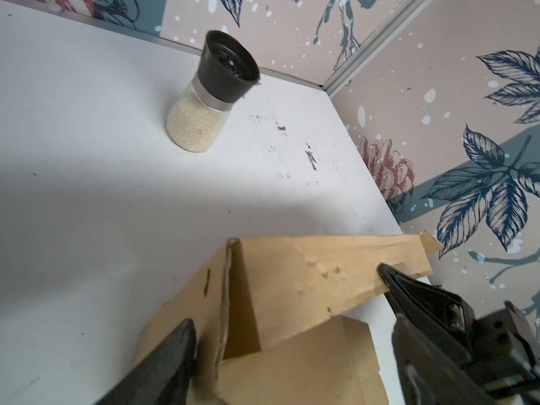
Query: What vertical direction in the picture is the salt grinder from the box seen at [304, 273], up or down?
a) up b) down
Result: a)
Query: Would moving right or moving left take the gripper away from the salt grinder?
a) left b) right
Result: b)
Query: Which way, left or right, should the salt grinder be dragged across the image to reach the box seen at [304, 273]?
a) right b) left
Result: a)
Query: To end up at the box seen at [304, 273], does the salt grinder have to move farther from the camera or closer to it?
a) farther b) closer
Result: b)
